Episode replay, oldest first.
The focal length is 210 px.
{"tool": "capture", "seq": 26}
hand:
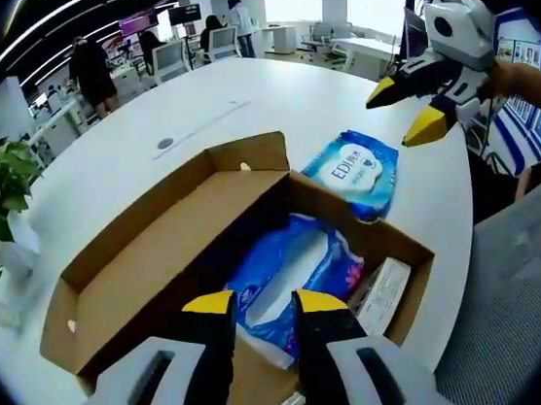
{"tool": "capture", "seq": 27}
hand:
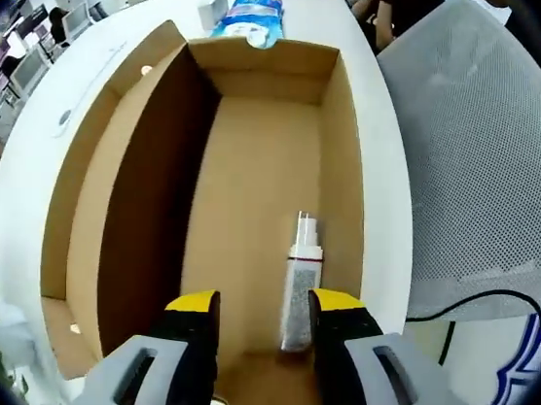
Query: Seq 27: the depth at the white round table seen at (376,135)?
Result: 0.230 metres
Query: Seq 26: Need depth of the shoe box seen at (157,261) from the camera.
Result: 0.155 metres
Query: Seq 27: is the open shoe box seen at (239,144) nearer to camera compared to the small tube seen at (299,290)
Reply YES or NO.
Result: NO
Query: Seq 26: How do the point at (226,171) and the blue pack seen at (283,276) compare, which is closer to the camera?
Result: The blue pack seen at (283,276)
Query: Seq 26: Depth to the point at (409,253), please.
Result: 0.143 metres
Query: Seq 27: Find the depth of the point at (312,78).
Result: 0.188 metres
